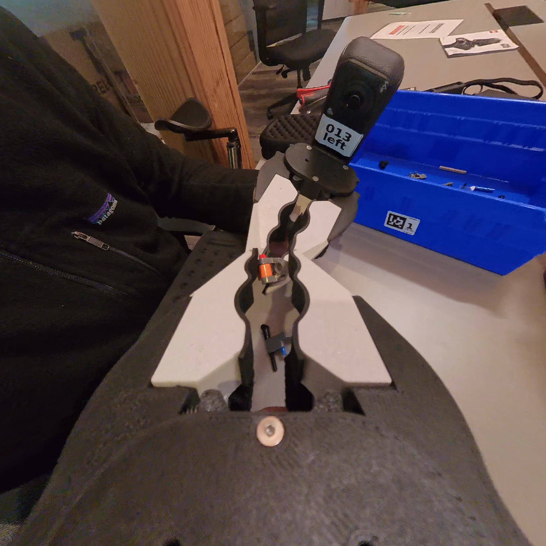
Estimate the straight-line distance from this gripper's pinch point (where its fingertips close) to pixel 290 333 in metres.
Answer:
0.157

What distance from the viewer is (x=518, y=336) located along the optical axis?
24.1 cm

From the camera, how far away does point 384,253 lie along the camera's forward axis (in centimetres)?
32.5

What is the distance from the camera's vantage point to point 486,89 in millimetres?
504

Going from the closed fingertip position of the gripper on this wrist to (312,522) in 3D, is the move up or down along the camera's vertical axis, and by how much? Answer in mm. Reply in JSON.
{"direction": "down", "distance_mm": 56}

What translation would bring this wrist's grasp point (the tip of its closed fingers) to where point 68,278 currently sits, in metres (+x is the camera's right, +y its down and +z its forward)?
(-0.205, 0.020, 0.076)

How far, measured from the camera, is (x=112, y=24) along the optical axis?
0.433m

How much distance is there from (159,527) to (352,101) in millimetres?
232

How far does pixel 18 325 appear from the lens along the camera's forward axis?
197mm

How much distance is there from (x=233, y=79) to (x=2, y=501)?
0.892m

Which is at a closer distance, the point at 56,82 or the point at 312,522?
the point at 312,522

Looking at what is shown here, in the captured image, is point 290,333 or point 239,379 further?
point 290,333

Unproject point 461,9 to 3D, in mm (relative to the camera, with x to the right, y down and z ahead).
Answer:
(793, -1107, 961)

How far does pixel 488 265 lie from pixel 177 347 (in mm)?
360

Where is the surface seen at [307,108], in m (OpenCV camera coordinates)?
(0.093, -0.440, 0.613)

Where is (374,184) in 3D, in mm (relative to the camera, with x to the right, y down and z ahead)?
(126, -110, 285)

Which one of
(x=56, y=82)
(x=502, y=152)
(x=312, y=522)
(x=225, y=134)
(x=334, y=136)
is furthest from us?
(x=225, y=134)

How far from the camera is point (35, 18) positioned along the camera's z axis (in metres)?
1.651

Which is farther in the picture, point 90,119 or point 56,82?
point 90,119

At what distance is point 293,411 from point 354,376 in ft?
0.668

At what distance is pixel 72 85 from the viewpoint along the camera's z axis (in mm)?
257

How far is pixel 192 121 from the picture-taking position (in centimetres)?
47.3

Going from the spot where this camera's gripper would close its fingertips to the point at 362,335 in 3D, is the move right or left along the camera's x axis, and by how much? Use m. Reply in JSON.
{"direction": "right", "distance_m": 0.030}

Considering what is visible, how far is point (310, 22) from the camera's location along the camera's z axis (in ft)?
6.704

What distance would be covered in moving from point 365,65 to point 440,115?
305 mm

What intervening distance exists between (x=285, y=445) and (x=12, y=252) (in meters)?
0.276

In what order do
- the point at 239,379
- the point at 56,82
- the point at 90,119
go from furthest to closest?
the point at 90,119
the point at 56,82
the point at 239,379
